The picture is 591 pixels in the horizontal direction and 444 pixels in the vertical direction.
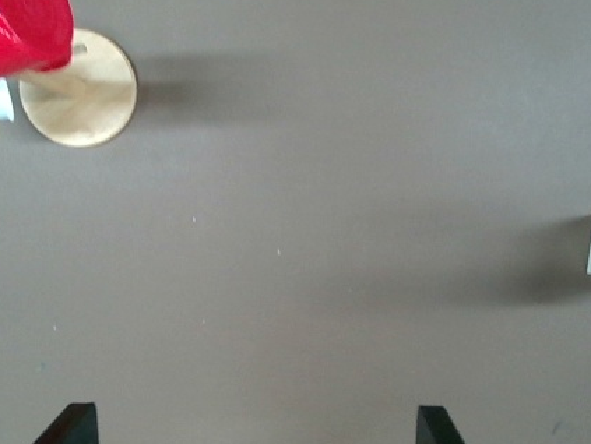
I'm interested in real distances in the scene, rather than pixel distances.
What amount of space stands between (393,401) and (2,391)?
1.531 feet

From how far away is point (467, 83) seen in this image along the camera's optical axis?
23.89 inches

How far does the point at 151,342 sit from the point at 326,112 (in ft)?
1.094

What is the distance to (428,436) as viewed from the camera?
13.8cm

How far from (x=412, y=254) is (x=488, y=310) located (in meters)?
0.114

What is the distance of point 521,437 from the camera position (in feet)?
2.160

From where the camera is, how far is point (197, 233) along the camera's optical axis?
2.024 feet

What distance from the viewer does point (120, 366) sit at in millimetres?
632

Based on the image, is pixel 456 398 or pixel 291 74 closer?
pixel 291 74

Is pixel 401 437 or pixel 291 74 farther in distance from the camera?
pixel 401 437

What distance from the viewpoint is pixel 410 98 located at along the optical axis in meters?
0.607

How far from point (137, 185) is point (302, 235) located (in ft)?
0.638

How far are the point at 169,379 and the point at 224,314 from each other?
0.102 m

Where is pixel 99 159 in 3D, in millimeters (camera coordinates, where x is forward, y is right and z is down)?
(603, -219, -69)

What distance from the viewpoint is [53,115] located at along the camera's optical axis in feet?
1.925

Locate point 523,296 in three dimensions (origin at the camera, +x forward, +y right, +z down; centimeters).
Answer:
(63.7, 26.9, 8.8)

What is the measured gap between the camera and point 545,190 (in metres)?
0.624

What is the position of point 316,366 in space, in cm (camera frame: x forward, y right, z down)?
(64.0, 2.5, 17.2)

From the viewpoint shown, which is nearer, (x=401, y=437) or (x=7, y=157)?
(x=7, y=157)

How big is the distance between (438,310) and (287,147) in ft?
0.852

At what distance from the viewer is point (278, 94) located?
1.975 feet
